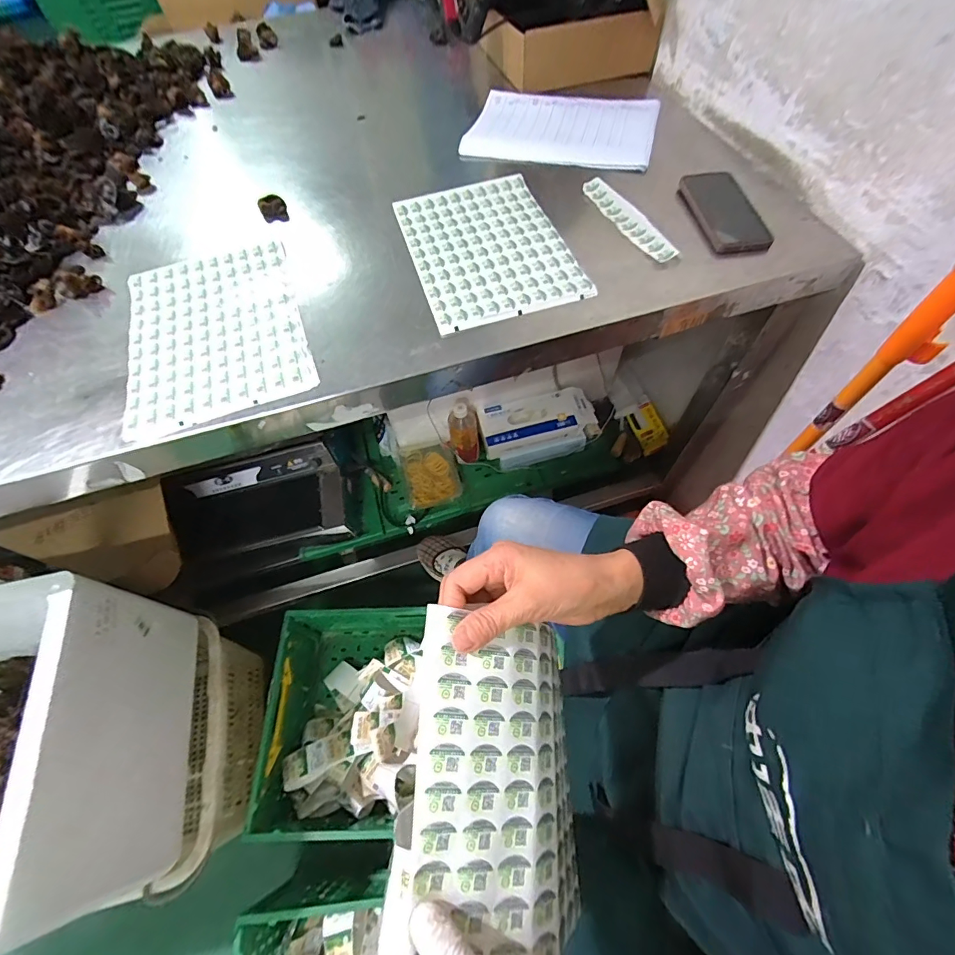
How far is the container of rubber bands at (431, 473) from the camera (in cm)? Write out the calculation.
Endpoints: (424, 447), (438, 506)
Real span: about 14.8 cm
Span in pixels = sqrt((438 - 424)^2 + (506 - 447)^2) = 61 px
Focal length: about 440 px
Distance from the camera = focal length * real span / span in pixels = 440 * 14.8 / 61 = 106.8 cm
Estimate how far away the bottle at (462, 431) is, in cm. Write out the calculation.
Endpoints: (460, 398), (467, 464)
Real span: about 15.6 cm
Span in pixels = sqrt((467 - 460)^2 + (464 - 398)^2) = 66 px
Distance from the camera = focal length * real span / span in pixels = 440 * 15.6 / 66 = 104.0 cm
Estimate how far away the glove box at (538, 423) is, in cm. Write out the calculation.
Endpoints: (482, 441), (596, 416)
Real span: about 28.5 cm
Span in pixels = sqrt((596 - 482)^2 + (441 - 416)^2) = 117 px
Distance from the camera = focal length * real span / span in pixels = 440 * 28.5 / 117 = 107.2 cm
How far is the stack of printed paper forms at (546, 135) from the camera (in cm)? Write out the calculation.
Endpoints: (461, 136), (652, 149)
Real span: about 32.1 cm
Span in pixels = sqrt((652 - 461)^2 + (149 - 136)^2) = 191 px
Distance from the camera = focal length * real span / span in pixels = 440 * 32.1 / 191 = 73.9 cm
